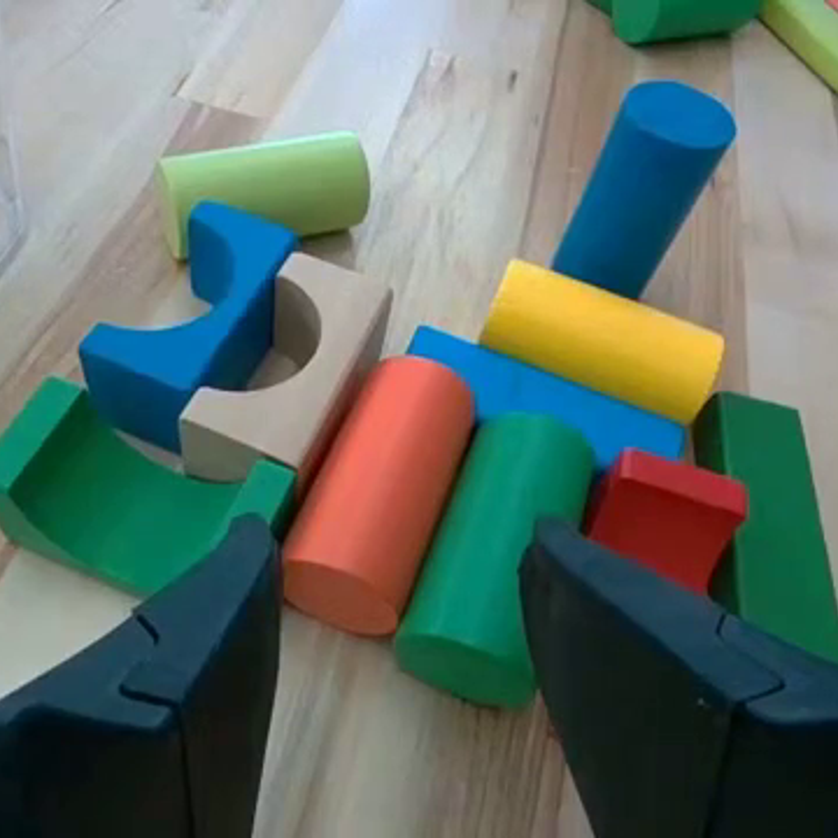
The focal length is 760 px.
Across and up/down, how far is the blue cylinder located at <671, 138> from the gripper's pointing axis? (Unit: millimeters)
The alignment correction needed for the blue cylinder located at <671, 138> in the end effector's frame is 76 millimeters right and 59 millimeters up.
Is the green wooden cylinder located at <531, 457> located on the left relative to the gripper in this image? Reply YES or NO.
NO
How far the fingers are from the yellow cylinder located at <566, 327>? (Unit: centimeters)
The yellow cylinder located at <566, 327> is 11.6 centimeters away.
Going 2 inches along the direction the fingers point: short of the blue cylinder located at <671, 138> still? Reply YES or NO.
YES
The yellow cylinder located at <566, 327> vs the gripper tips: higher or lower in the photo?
The yellow cylinder located at <566, 327> is higher in the photo.
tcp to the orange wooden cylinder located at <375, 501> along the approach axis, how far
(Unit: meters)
Around 0.044 meters to go.
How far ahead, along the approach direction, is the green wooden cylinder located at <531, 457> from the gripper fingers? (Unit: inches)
2.3 inches.
